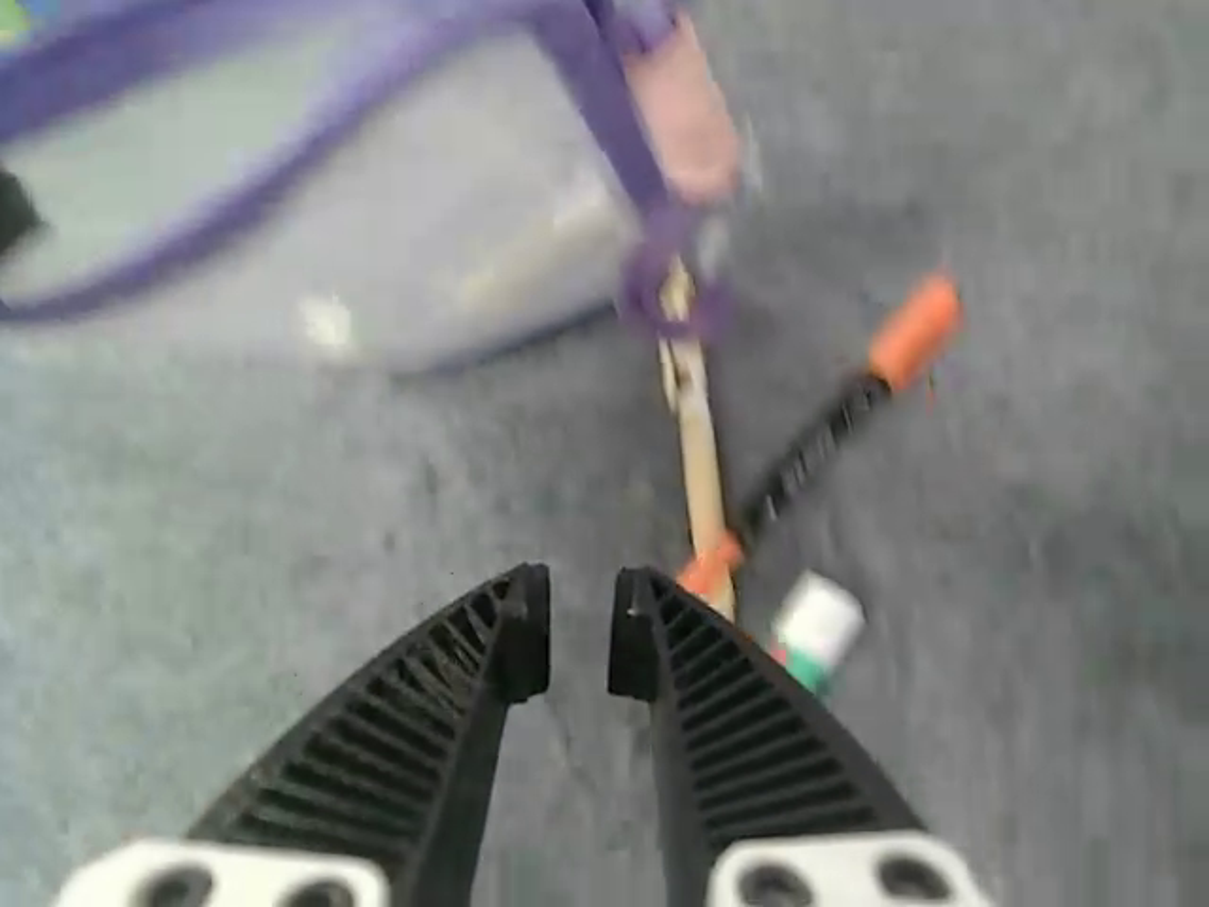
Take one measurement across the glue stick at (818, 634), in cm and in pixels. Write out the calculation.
Real span ≈ 2.3 cm
Edge pixels: (780, 611), (846, 651)
Apparent span = √((846 - 780)² + (651 - 611)²) = 77 px
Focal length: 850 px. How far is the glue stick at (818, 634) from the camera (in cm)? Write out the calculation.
Distance from the camera = focal length · real span / apparent span = 850 · 2.3 / 77 = 25.4 cm
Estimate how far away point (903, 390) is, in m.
0.291
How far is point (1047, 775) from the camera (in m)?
0.238
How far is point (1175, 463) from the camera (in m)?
0.259
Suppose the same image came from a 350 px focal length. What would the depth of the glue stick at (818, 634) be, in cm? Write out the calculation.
Distance from the camera = focal length · real span / apparent span = 350 · 2.3 / 77 = 10.5 cm
